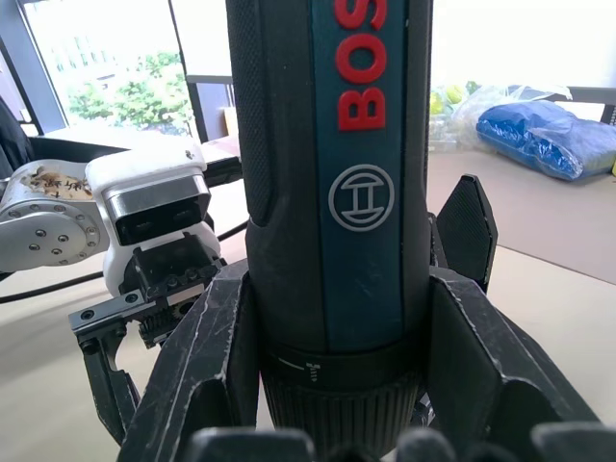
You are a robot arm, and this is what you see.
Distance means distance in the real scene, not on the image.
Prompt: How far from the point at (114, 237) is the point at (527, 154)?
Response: about 48.6 cm

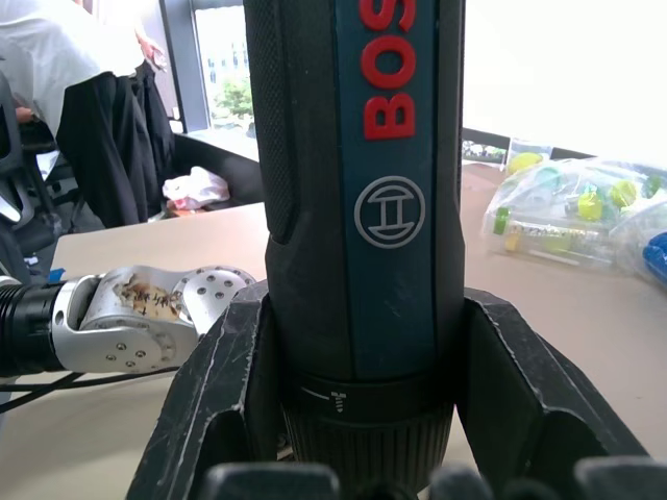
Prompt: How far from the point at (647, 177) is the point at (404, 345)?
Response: about 63.2 cm

